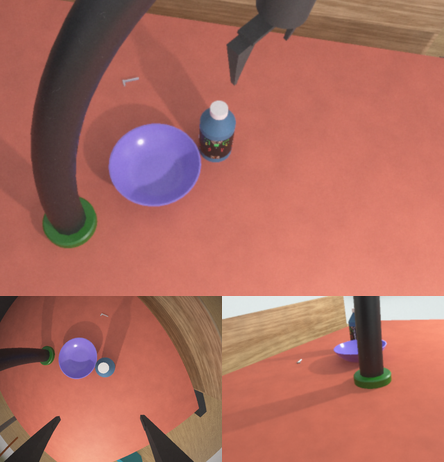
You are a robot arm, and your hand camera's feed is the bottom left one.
1. How far do the arm's fingertips sit from the bottle? Use m. Leave out the unit.
0.179
2. how far to the bowl from the fingertips
Use m. Leave out the unit.
0.351
